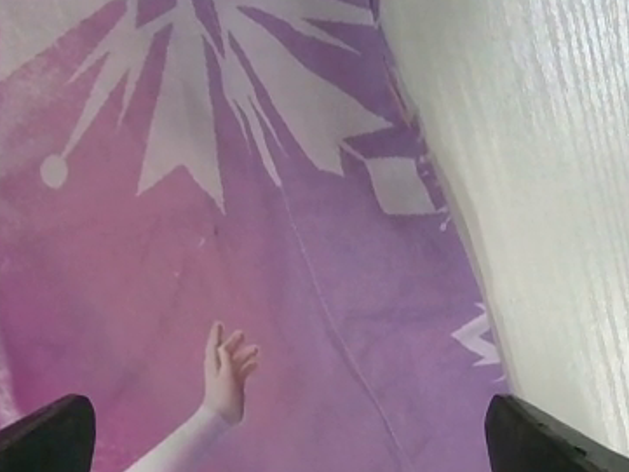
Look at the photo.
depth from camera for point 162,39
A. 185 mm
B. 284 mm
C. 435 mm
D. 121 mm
A

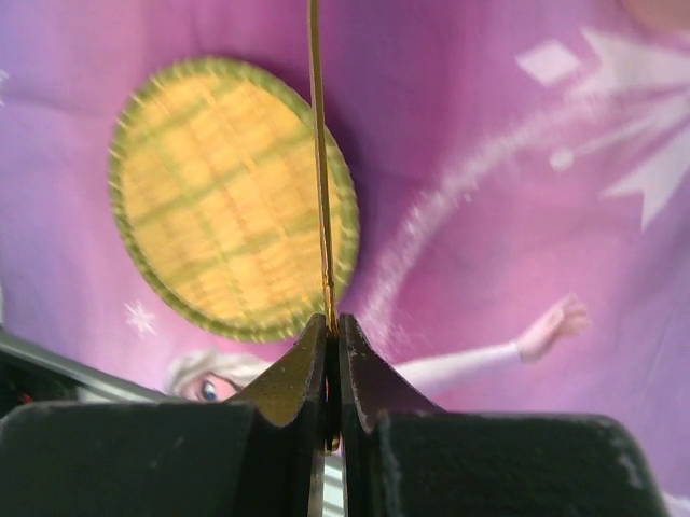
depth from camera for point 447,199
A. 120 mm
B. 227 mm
B

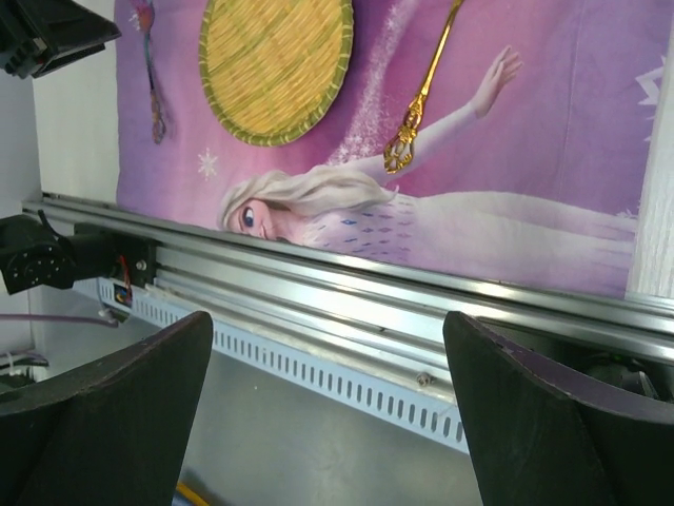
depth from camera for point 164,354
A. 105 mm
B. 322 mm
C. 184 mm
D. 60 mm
A

